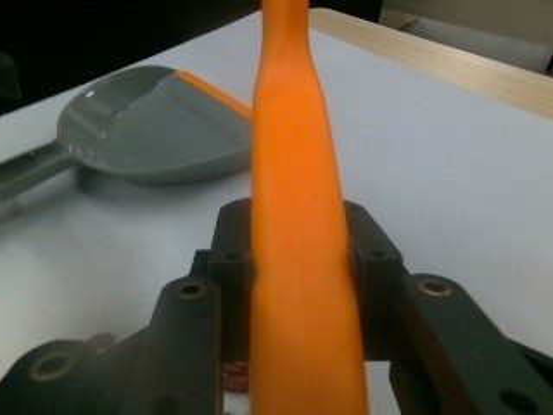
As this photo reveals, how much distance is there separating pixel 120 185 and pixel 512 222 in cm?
26.6

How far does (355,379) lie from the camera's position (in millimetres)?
68

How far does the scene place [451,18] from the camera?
1340 millimetres

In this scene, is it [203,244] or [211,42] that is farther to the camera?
[211,42]

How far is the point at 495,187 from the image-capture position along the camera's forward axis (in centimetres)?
25.2

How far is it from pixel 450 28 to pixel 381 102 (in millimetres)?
1847

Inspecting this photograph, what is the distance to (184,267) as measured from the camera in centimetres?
22.6

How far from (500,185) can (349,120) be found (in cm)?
12.1

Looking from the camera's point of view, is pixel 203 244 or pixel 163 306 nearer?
pixel 163 306

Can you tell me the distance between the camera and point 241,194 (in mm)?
266

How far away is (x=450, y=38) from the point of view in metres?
1.747

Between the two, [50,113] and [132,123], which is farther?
[50,113]

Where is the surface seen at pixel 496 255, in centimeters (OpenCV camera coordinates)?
(12.3, 2.7, 21.7)

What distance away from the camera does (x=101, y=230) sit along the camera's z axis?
25.0 centimetres

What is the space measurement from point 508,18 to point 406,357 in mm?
1482

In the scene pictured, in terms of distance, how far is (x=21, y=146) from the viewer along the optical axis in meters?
0.330

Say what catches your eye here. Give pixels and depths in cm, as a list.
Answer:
- grey dustpan (149, 125): 32.9 cm
- brush (294, 130): 8.0 cm

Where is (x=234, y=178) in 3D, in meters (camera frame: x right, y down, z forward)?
(-0.032, -0.021, 0.276)
